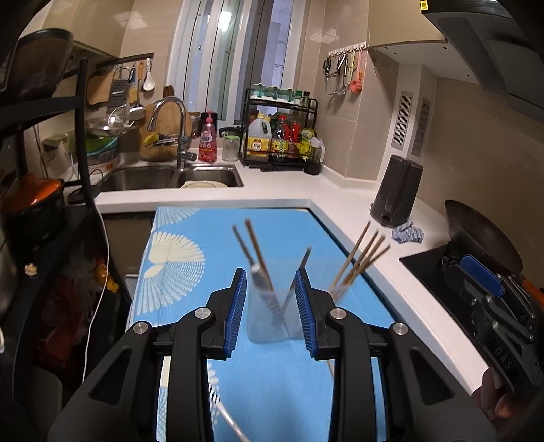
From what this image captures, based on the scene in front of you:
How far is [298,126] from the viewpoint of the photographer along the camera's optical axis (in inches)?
42.33

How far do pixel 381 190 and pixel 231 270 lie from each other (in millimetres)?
570

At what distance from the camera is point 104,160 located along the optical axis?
78.3 cm

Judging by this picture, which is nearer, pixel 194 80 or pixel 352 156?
pixel 352 156

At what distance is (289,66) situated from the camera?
1042 millimetres

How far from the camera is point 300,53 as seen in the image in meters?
0.977

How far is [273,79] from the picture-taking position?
43.00 inches

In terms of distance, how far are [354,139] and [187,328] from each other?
950 millimetres

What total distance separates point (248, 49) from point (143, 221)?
1135 mm

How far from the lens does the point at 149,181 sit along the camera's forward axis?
96.8 cm

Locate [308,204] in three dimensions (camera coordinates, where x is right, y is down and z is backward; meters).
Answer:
(0.137, -0.064, -0.783)

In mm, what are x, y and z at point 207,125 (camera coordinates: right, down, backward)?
(-343, -503, -985)

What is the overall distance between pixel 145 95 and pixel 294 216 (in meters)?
1.027

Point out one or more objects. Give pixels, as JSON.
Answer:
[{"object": "clear plastic cup", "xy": [263, 316]}]

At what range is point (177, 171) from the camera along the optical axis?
0.954m

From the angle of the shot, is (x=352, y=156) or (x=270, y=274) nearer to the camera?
(x=270, y=274)

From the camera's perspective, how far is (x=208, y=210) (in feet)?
2.150

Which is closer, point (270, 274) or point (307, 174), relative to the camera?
point (270, 274)
